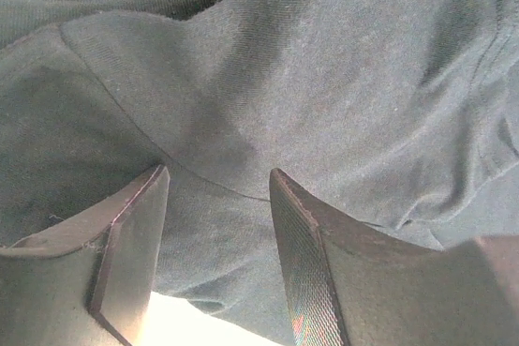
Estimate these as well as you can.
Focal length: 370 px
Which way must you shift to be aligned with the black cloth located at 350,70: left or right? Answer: right
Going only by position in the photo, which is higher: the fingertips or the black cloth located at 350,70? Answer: the black cloth located at 350,70
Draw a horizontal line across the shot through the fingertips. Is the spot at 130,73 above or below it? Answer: above
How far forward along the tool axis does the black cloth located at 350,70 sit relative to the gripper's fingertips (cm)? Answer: 4.4
